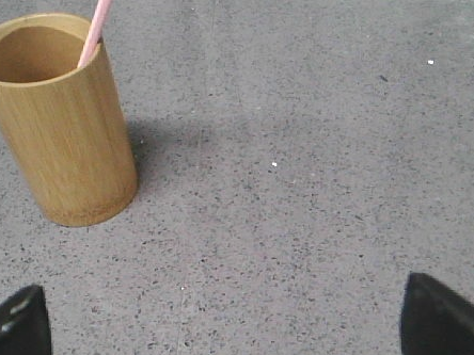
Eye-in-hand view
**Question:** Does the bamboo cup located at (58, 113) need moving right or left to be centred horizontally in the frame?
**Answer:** Right.

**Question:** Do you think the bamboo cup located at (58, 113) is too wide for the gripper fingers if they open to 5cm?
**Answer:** Yes.

